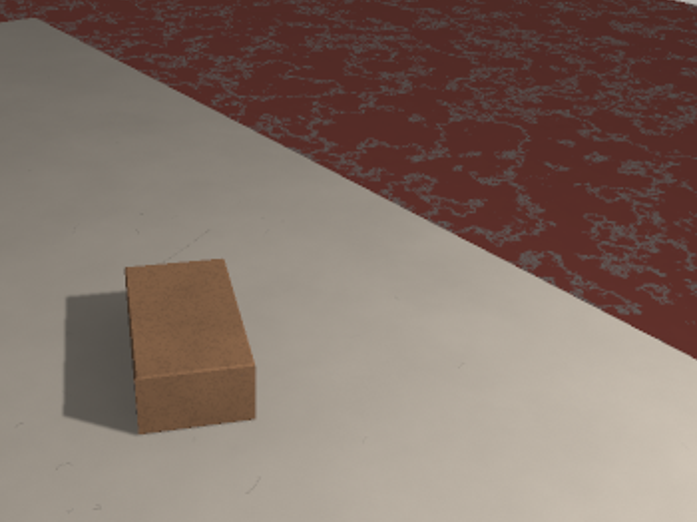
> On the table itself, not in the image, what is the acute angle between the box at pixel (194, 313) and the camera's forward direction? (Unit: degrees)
17
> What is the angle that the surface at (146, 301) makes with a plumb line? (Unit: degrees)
90
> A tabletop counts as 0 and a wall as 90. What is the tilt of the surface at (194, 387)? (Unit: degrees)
90
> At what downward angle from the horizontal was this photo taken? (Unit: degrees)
30
